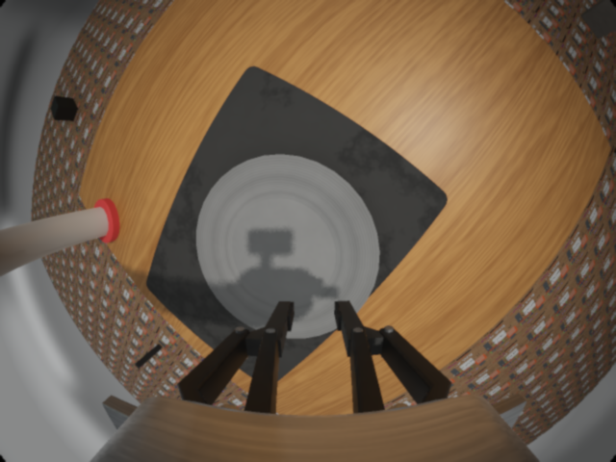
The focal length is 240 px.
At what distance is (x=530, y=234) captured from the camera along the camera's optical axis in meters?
0.219

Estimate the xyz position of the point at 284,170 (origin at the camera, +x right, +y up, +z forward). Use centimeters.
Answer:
(-2.7, 6.8, 26.0)

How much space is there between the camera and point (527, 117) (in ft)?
0.618

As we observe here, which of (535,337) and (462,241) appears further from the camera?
(535,337)

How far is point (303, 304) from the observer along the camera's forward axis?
29.9 centimetres

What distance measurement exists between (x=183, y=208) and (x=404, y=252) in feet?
1.012

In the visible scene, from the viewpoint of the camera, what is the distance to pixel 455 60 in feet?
0.648

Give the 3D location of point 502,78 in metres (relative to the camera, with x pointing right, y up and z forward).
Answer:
(0.253, 0.198, 0.185)

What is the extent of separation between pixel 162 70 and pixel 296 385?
57.9 cm

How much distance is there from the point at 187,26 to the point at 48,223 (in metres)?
0.388

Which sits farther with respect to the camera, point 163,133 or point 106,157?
point 106,157

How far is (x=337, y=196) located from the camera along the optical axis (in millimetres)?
254

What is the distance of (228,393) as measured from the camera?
5.762ft

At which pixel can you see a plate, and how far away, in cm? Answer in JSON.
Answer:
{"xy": [287, 243], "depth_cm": 28.7}

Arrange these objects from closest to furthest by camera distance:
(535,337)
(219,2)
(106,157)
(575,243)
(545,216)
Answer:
1. (545,216)
2. (219,2)
3. (106,157)
4. (575,243)
5. (535,337)

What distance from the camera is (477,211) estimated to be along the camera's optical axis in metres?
0.234

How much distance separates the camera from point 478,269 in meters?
0.246

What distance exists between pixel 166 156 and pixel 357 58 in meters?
0.299
